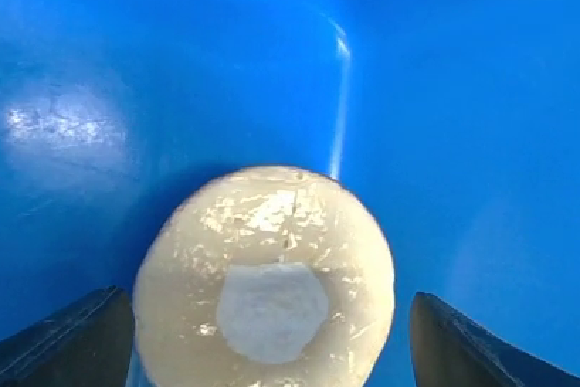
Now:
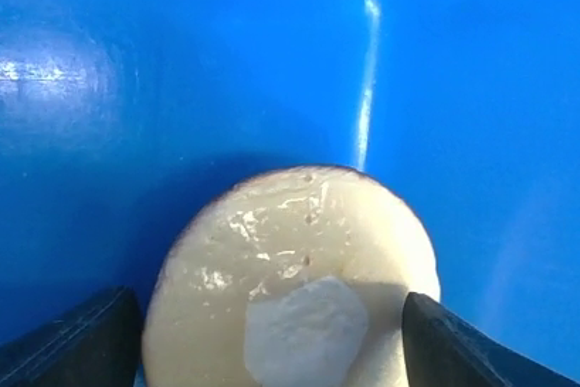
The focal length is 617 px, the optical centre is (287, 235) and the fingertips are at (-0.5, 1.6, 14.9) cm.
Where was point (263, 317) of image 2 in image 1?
[238, 289]
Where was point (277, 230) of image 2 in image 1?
[251, 218]
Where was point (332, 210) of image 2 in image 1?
[300, 204]
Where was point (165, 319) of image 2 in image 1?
[156, 286]
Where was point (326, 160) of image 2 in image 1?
[300, 166]
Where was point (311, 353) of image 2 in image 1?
[279, 326]
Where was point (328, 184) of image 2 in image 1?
[297, 183]
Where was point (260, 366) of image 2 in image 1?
[235, 334]
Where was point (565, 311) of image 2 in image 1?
[500, 299]
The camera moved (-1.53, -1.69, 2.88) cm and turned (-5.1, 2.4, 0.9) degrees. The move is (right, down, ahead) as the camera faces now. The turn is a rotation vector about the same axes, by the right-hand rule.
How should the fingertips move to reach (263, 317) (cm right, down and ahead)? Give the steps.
Same point in image 1: (238, 289)
Lens distortion: small
Corrected for the turn = (238, 289) rotated by (5.1, -2.4, -0.9) degrees = (213, 235)
Shift in y = 235 - 317 = -82 px
Pixels from centre = 235 - 235 = 0 px
Depth = (focal length * move down - pixels from centre * move ahead) / shift = (617 * (-1.69) - 0 * 2.88) / (-82) = (-1042.73 - 0) / (-82) = -1042.73 / (-82) = 12.7 cm
Right of the camera = (x - centre x) * depth / focal length = (263 - 287) * 12.7 / 617 = -0.5 cm
Down from the camera = (y - centre y) * depth / focal length = (317 - 235) * 12.7 / 617 = 1.7 cm
Offset = (right, down, depth) - fingertips = (-0.5, 1.7, 12.7) - (-0.5, 1.6, 14.9) = (0.0, 0.1, -2.2) cm
Would closing now pinch that exact spot? maybe
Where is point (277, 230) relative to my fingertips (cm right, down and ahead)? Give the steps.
Same point in image 1: (251, 218)
Lens distortion: small
Corrected for the turn = (251, 218) rotated by (5.1, -2.4, -0.9) degrees = (224, 163)
Shift in y = 163 - 230 = -67 px
Pixels from centre = 163 - 235 = -72 px
Depth = (focal length * move down - pixels from centre * move ahead) / shift = (617 * (-1.69) - (-72) * 2.88) / (-67) = (-1042.73 - (-207.36)) / (-67) = -835.37 / (-67) = 12.5 cm
Right of the camera = (x - centre x) * depth / focal length = (277 - 287) * 12.5 / 617 = -0.2 cm
Down from the camera = (y - centre y) * depth / focal length = (230 - 235) * 12.5 / 617 = -0.1 cm
Offset = (right, down, depth) - fingertips = (-0.2, -0.1, 12.5) - (-0.5, 1.6, 14.9) = (0.3, -1.7, -2.4) cm
Would closing now pinch that exact spot? no
